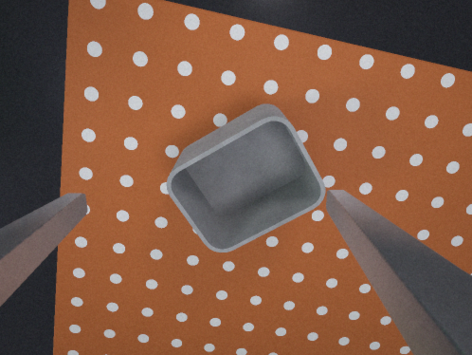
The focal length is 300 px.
remaining TCP advance to the bin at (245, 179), in centimeters? Answer: I'd say 29.4 cm.
Vertical misalignment, gripper frame, to the spot at (249, 296): how much and which way, in centimeters? Answer: 31.5 cm down in the tool frame.
I want to know the distance between the gripper fingertips and the spot at (74, 256). Report lengths in centimeters. Answer: Something like 44.9 cm.
What lateral correction lines the TCP up with the spot at (249, 296), in centimeters? Answer: Approximately 3.3 cm right.
find the forward offset of the spot at (249, 296) from the fingertips along the tool axis
Report lengths in centimeters. Answer: Still 30.4 cm.
Tell me if the bin is further right than the fingers. Answer: Yes.
